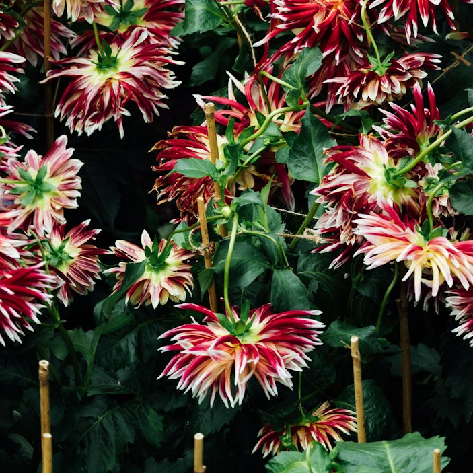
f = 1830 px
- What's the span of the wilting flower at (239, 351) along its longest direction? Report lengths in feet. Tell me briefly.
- The estimated length of the wilting flower at (239, 351) is 0.4 feet.
